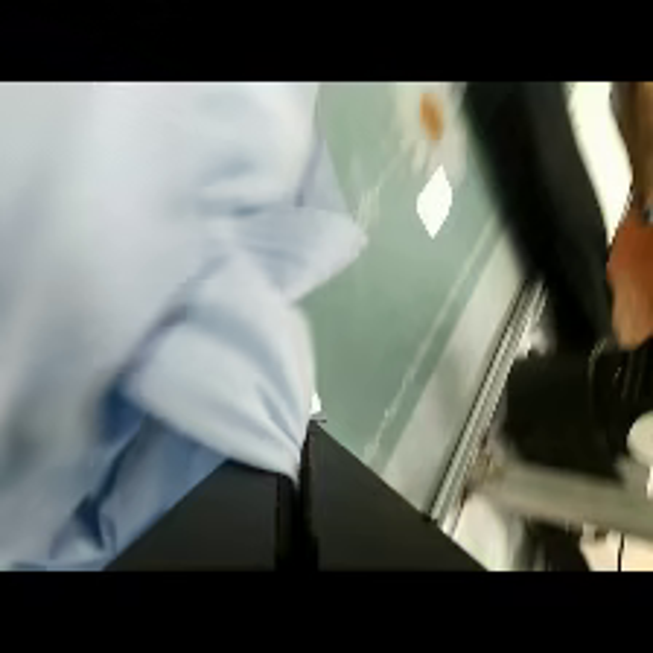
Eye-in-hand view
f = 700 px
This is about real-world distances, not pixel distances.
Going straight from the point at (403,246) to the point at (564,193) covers 251mm.
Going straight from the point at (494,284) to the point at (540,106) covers 188mm.
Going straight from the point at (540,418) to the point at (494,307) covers 123mm.
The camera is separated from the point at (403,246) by 529mm.
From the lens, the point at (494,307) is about 632mm away.
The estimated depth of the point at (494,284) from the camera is 640mm.
